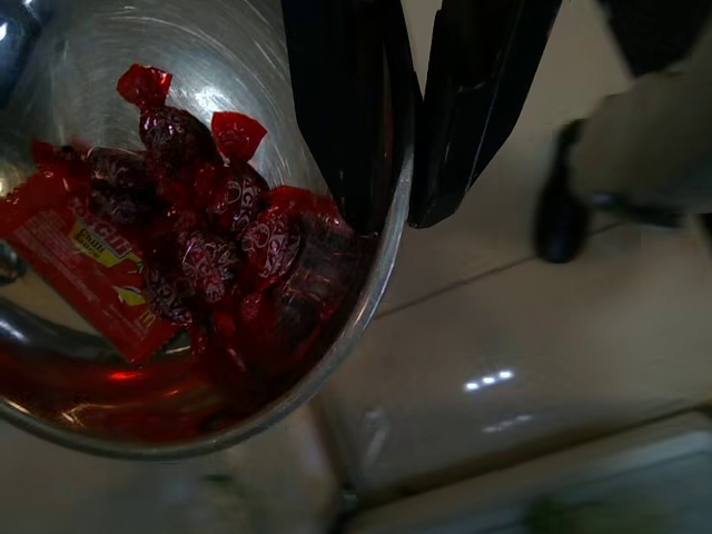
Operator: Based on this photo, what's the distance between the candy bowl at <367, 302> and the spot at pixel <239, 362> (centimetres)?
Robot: ~7.2 cm
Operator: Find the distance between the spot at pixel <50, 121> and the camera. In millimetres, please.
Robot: 158 mm.
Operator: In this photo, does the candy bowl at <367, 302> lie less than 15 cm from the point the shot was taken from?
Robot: yes
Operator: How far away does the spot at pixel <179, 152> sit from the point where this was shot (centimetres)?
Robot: The depth is 14.2 cm.
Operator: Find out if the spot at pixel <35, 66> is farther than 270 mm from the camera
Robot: no
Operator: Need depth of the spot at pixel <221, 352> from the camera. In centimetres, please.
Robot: Its depth is about 14.8 cm.
